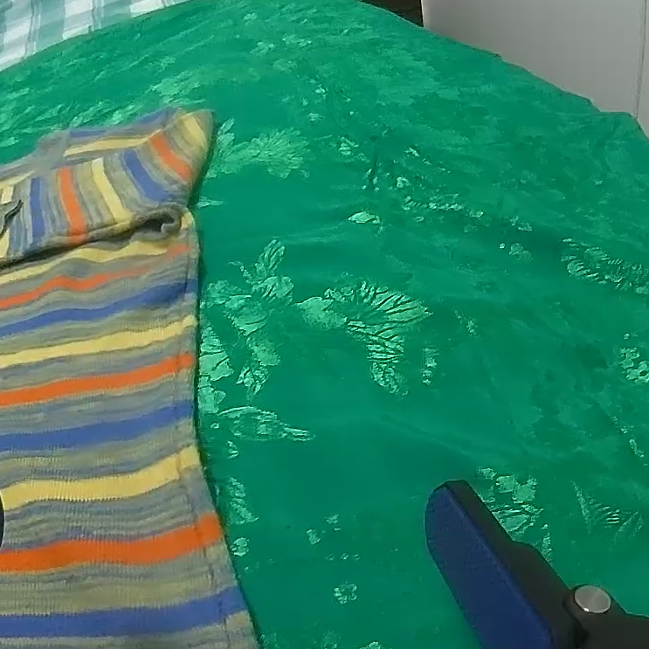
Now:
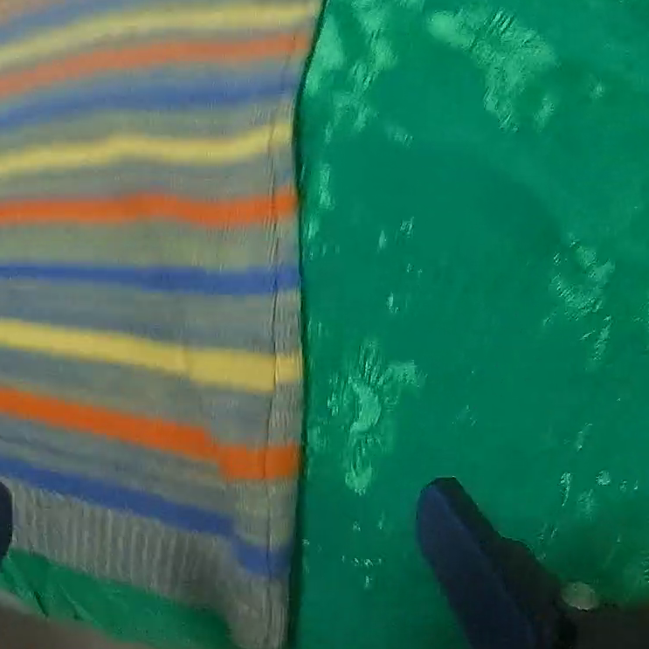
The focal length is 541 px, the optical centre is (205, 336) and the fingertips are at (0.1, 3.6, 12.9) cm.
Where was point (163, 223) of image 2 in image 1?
[88, 568]
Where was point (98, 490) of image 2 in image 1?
out of view
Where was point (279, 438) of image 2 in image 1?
out of view
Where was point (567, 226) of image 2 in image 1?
[479, 462]
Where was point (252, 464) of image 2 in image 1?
out of view
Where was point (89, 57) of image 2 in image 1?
out of view
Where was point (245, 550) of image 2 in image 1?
out of view
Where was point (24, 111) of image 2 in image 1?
out of view
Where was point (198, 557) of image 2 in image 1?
out of view
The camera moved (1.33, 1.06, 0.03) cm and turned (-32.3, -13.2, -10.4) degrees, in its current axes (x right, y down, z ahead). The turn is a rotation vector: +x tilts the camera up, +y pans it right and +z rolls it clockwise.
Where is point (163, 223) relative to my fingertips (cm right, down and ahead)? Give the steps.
Match in image 1: (88, 568)
Lens distortion: too large to triangulate
Estimated depth ~ 19.4 cm
Right of the camera = (x - centre x) * depth / focal length = (163 - 205) * 19.4 / 541 = -1.5 cm
Down from the camera = (y - centre y) * depth / focal length = (223 - 336) * 19.4 / 541 = -4.1 cm
Offset = (right, down, depth) - fingertips = (-1.5, -4.1, 19.4) - (0.1, 3.6, 12.9) = (-1.6, -7.7, 6.5) cm
Would the fingertips close on that exact spot? no
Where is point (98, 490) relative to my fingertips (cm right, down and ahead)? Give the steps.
Match in image 1: out of view, so can't triangulate
Estimated depth ~ 17.3 cm
Right of the camera ~ -3.6 cm
Down from the camera ~ 5.1 cm
Offset = (right, down, depth) - fingertips = (-3.6, 5.1, 17.3) - (0.1, 3.6, 12.9) = (-3.7, 1.5, 4.4) cm
Would the fingertips close on that exact spot? no
